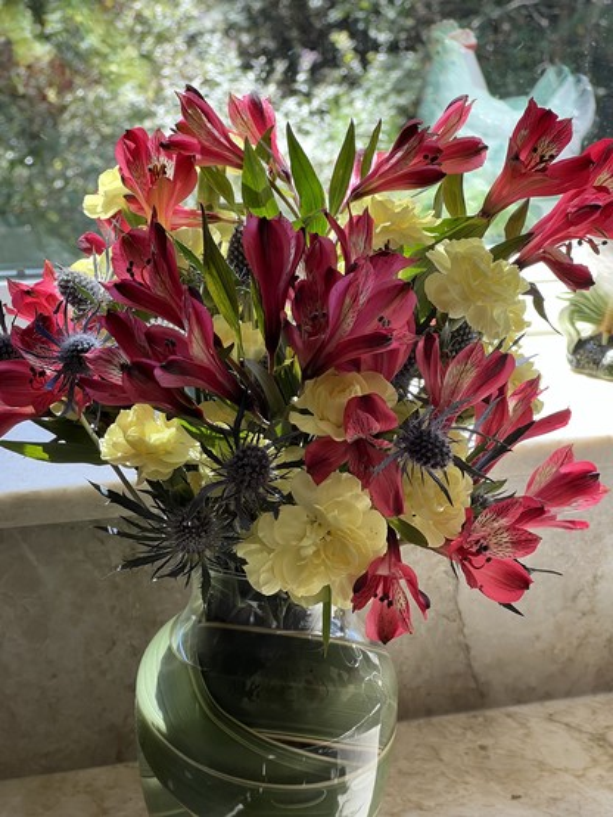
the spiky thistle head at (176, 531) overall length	6 cm
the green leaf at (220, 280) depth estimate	74 cm
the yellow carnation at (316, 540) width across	6 cm
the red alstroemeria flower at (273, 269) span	6 cm
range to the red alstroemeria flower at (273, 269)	71 cm
